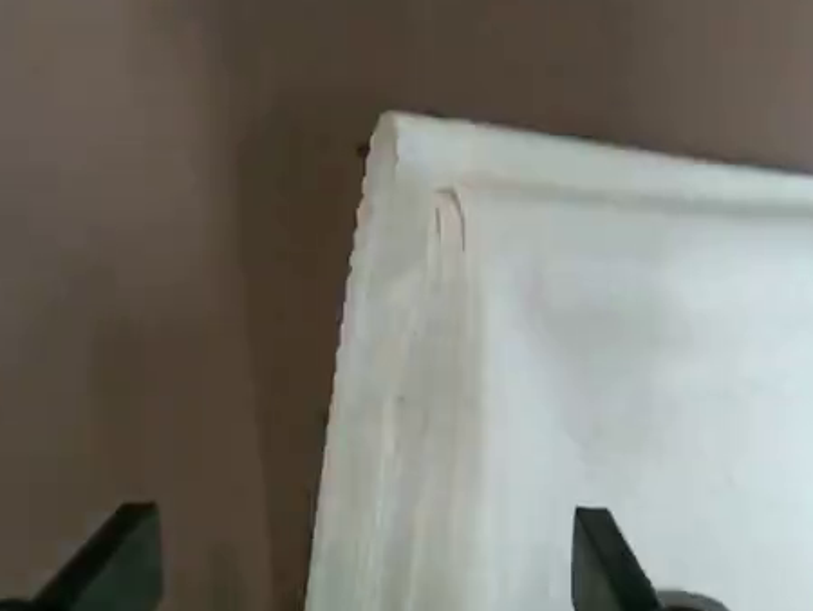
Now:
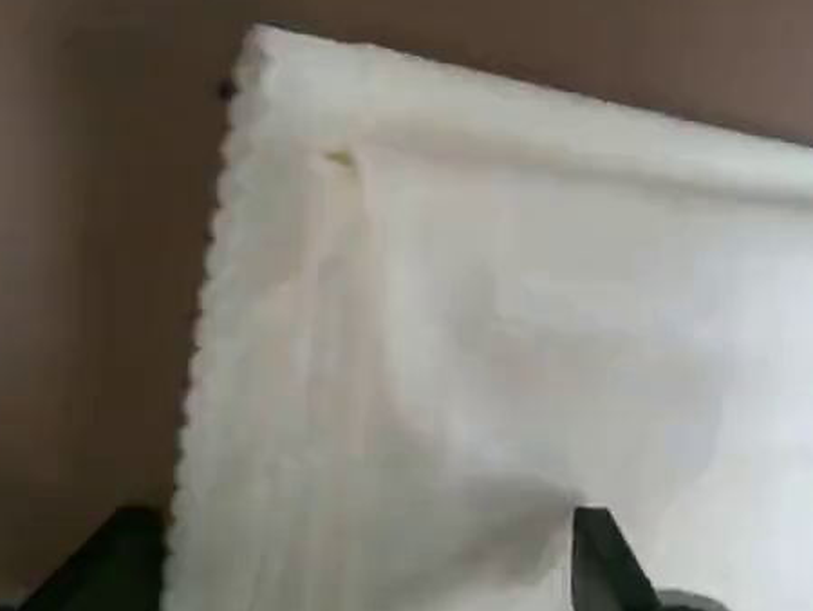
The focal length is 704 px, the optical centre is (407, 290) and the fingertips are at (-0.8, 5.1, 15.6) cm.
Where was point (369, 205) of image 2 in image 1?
[468, 223]
